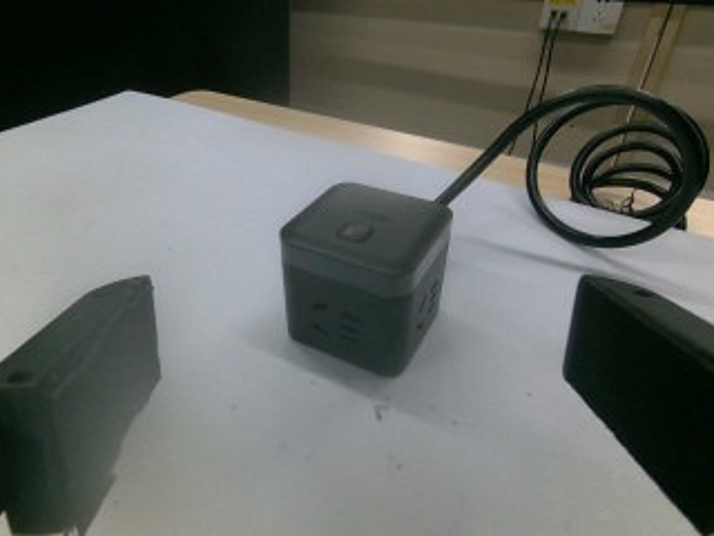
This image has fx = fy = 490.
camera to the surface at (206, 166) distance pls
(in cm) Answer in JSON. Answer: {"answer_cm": 37.9}
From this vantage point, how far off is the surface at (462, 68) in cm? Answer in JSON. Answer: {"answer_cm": 136.3}
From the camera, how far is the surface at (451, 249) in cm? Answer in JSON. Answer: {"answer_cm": 29.1}
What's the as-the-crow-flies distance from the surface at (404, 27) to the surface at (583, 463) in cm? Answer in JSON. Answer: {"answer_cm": 141.8}
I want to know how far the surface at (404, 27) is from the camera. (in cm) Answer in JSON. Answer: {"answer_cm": 138.3}
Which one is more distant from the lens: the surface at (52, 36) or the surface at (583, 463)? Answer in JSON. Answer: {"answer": "surface at (52, 36)"}
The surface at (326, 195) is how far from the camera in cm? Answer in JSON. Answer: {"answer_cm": 22.3}
